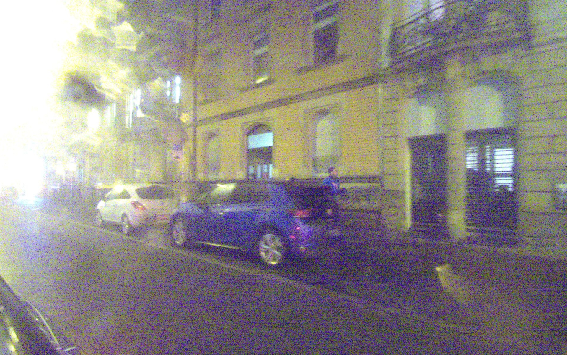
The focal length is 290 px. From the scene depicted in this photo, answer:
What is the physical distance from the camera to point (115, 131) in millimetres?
18253

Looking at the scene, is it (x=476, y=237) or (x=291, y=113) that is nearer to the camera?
(x=476, y=237)

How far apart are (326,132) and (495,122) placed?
4230mm

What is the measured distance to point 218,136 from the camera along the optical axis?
12.7 meters

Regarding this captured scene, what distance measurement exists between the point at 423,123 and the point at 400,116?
55 cm

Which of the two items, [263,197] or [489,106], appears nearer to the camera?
[263,197]

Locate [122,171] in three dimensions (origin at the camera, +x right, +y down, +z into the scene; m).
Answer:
(-9.97, -0.31, 18.71)

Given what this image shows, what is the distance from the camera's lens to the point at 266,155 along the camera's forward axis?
420 inches

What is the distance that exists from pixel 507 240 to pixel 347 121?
4.61 meters

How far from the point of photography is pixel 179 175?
1392 cm

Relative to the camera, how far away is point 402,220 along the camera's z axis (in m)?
7.16

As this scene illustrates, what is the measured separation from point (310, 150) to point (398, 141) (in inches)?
112

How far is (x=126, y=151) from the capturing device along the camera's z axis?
18.6 m

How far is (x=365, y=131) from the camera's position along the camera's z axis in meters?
8.00

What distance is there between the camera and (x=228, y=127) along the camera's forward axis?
1194cm

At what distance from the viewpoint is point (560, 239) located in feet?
17.5

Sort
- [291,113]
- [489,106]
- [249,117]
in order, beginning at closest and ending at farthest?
1. [489,106]
2. [291,113]
3. [249,117]

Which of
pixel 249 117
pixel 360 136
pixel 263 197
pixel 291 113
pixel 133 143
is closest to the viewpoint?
pixel 263 197

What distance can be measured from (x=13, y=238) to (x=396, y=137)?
36.0 ft

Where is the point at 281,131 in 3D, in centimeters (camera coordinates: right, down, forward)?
(9, -149, 999)

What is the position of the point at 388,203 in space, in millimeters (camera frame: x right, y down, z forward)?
(2780, 662, 7488)

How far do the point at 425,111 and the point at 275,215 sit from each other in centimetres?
480

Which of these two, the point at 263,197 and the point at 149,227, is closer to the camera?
the point at 263,197
